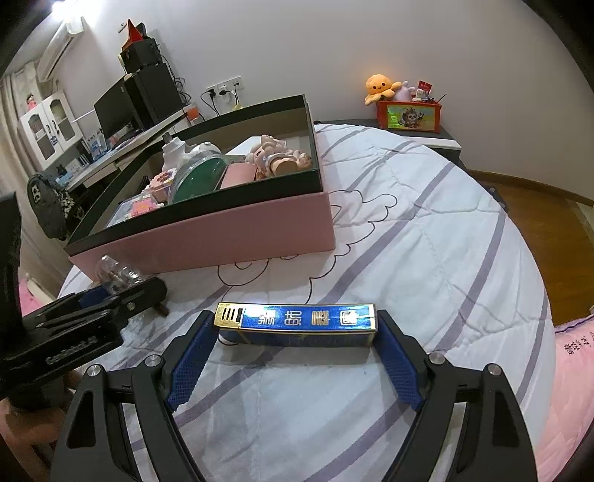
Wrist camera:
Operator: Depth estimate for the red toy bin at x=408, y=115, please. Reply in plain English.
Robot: 852 mm.
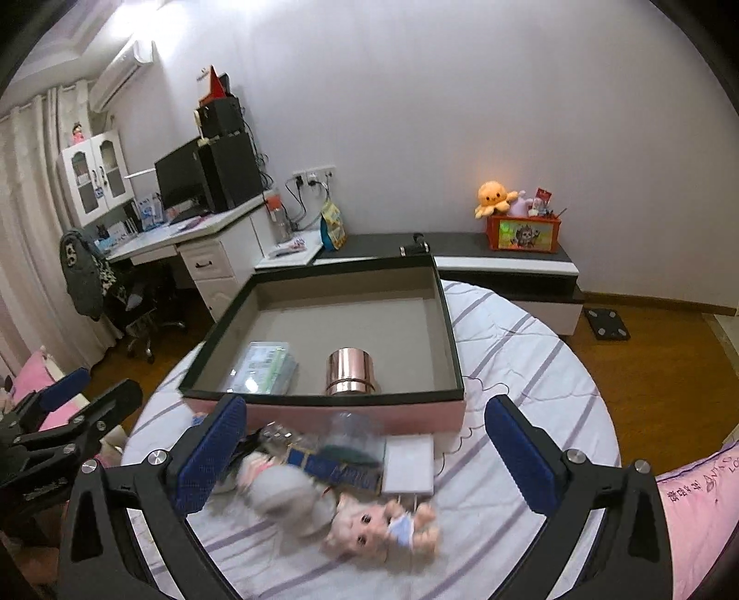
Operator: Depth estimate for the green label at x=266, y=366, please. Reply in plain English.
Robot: 288 mm.
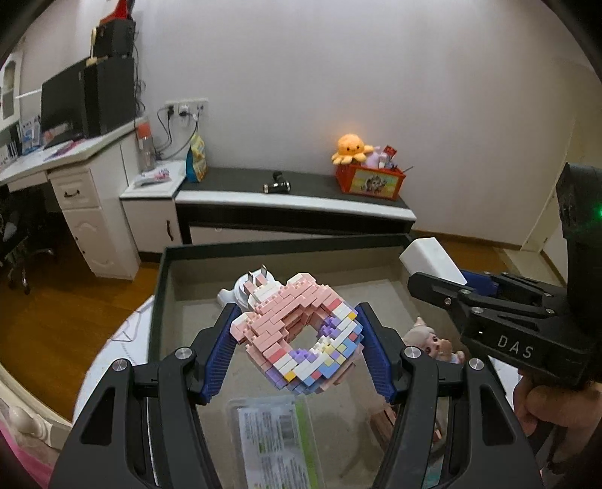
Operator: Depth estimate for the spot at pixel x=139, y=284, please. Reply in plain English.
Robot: 1013 mm.
